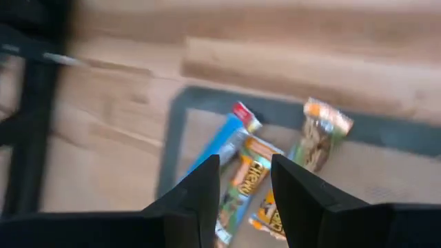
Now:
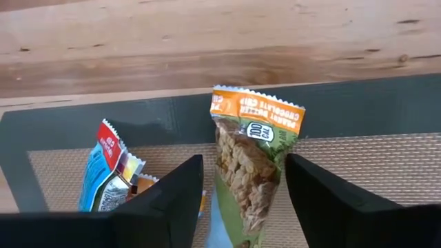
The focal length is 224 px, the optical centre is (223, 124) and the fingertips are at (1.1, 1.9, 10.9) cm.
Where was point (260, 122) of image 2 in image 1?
[328, 121]
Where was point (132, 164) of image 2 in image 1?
[255, 125]
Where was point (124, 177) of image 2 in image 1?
[248, 130]
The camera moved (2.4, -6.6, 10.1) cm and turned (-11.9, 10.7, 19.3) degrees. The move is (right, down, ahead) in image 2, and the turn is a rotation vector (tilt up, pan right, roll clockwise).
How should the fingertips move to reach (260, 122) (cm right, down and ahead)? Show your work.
Match in image 1: (328, 121)
Lens distortion: small
Without the rotation = (328, 121) rotated by (11.9, -10.7, -19.3) degrees = (270, 49)
Parallax in y = 49 − 122 = -73 px
Pixels from centre = 49 − 124 = -75 px
Depth = (focal length × move down − pixels from centre × move ahead) ÷ parallax = (224 × (-6.6) − (-75) × 10.1) ÷ (-73) = (-1478.4 − (-757.5)) ÷ (-73) = -720.9 ÷ (-73) = 9.9 cm
Right of the camera = (x − centre x) × depth ÷ focal length = (260 − 223) × 9.9 ÷ 224 = 1.6 cm
Down from the camera = (y − centre y) × depth ÷ focal length = (122 − 124) × 9.9 ÷ 224 = -0.1 cm
Offset = (right, down, depth) − fingertips = (1.6, -0.1, 9.9) − (1.1, 1.9, 10.9) = (0.5, -2.0, -1.0) cm
Between the fingers? no
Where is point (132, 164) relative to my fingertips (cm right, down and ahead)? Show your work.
Match in image 1: (255, 125)
Lens distortion: small
Without the rotation = (255, 125) rotated by (11.9, -10.7, -19.3) degrees = (204, 75)
Parallax in y = 75 − 164 = -89 px
Pixels from centre = 75 − 124 = -49 px
Depth = (focal length × move down − pixels from centre × move ahead) ÷ parallax = (224 × (-6.6) − (-49) × 10.1) ÷ (-89) = (-1478.4 − (-494.9)) ÷ (-89) = -983.5 ÷ (-89) = 11.1 cm
Right of the camera = (x − centre x) × depth ÷ focal length = (132 − 223) × 11.1 ÷ 224 = -4.5 cm
Down from the camera = (y − centre y) × depth ÷ focal length = (164 − 124) × 11.1 ÷ 224 = 2.0 cm
Offset = (right, down, depth) − fingertips = (-4.5, 2.0, 11.1) − (1.1, 1.9, 10.9) = (-5.6, 0.1, 0.2) cm
Between the fingers? no
